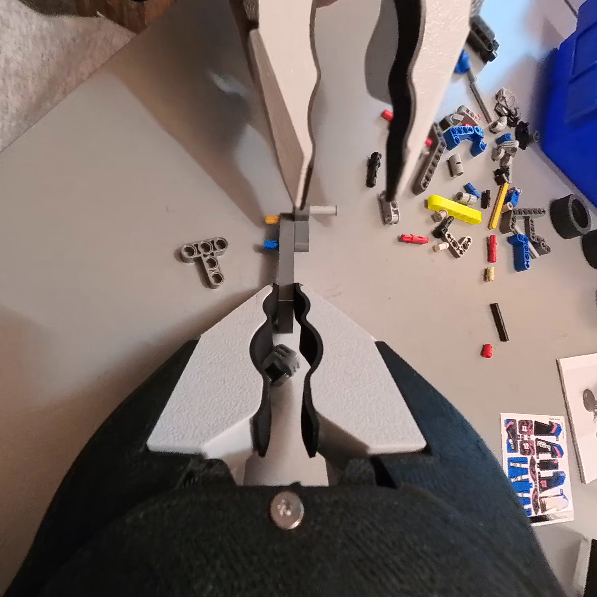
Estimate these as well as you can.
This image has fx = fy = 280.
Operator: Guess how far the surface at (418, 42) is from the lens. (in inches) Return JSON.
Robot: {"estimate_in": 4.5}
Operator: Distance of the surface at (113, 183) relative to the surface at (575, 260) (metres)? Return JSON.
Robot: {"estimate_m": 0.413}
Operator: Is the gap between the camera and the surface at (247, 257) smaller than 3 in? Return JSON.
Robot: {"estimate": false}
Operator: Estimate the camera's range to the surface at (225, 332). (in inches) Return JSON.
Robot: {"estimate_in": 3.8}
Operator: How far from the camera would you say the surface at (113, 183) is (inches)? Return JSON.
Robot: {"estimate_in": 5.2}
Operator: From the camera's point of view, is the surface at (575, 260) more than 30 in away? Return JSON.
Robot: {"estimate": false}
